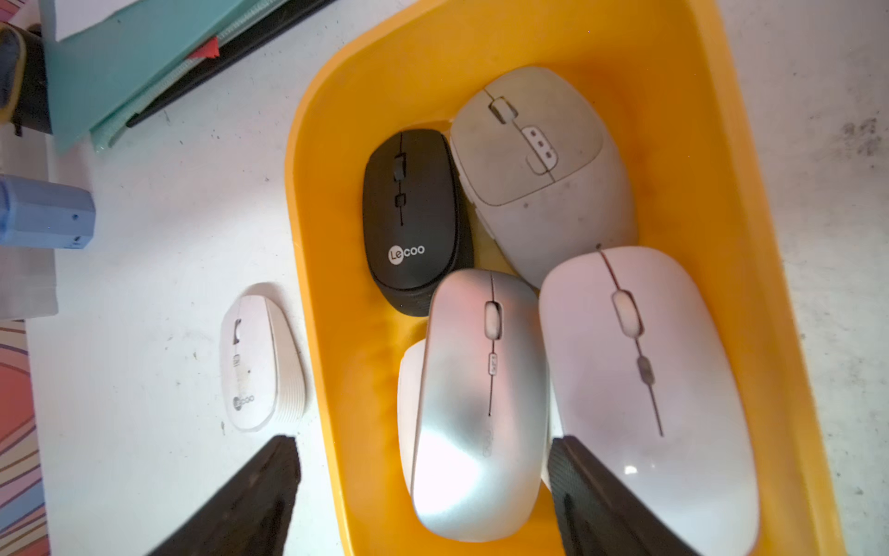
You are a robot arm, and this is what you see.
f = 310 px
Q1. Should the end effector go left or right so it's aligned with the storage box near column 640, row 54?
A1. right

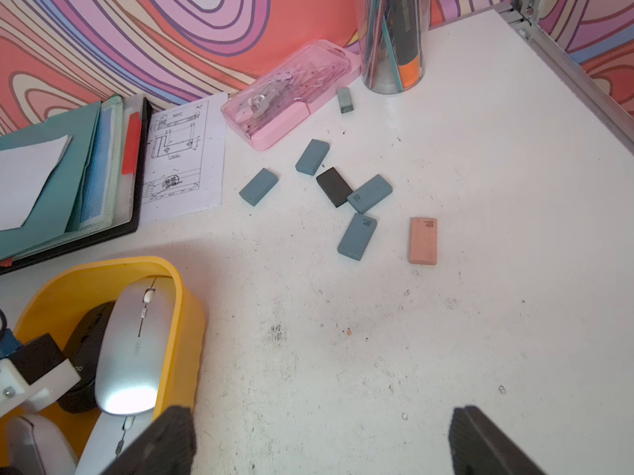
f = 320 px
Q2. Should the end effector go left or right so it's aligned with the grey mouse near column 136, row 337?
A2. left

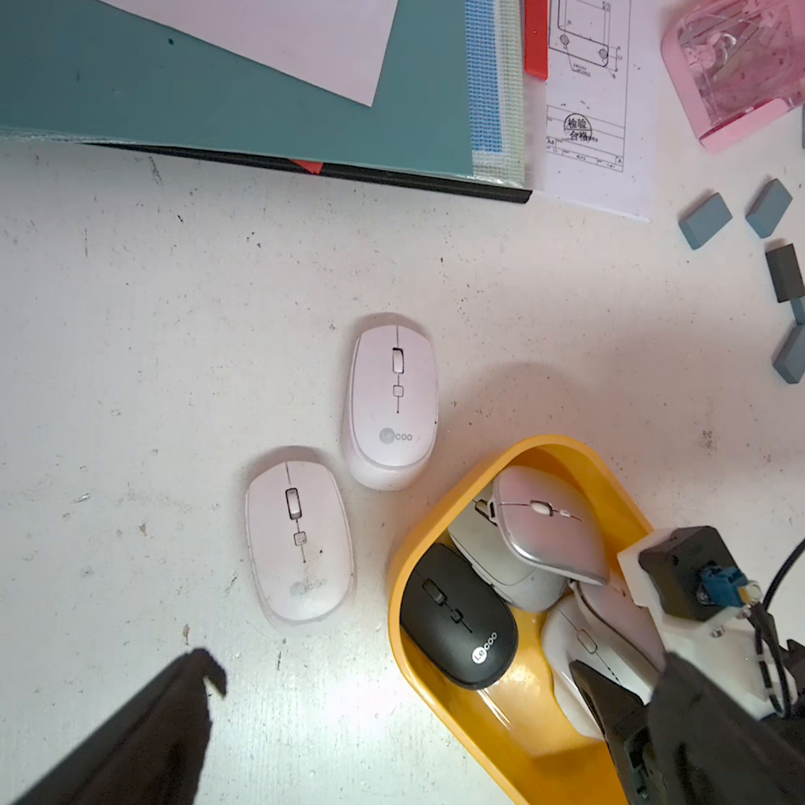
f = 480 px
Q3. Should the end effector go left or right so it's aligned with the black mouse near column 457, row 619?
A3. right

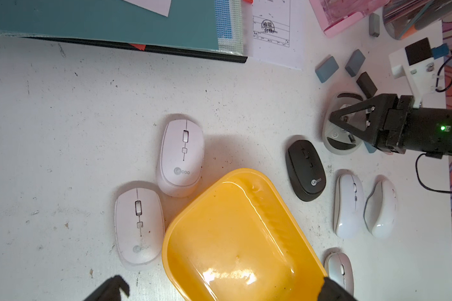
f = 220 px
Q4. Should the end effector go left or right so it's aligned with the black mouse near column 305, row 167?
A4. right

